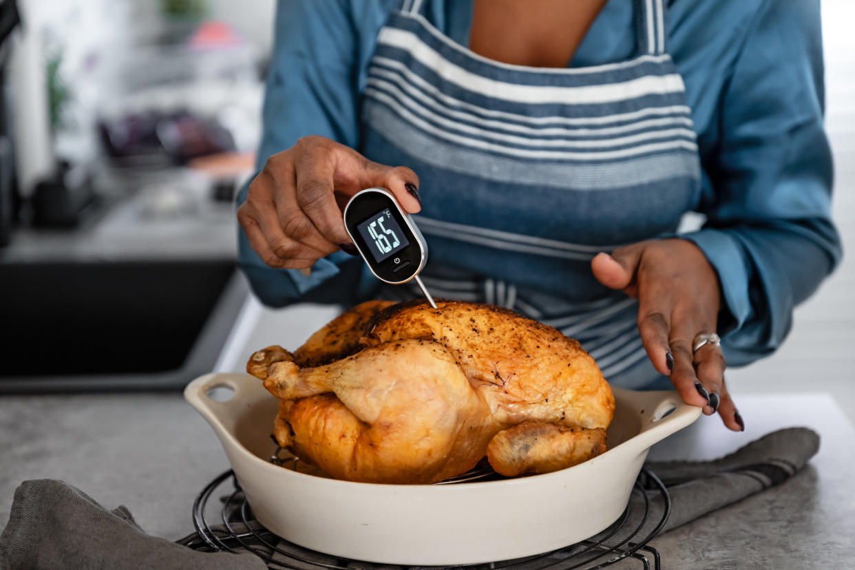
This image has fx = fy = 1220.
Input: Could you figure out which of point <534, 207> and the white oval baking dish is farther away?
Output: Point <534, 207>, I'd say.
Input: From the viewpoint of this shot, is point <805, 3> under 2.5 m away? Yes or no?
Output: Yes.
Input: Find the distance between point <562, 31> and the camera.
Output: Close to 1.167 m.
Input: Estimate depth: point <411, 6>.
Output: It's 1.175 m away.
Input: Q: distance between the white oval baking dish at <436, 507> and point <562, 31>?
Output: Estimated: 0.540 m.
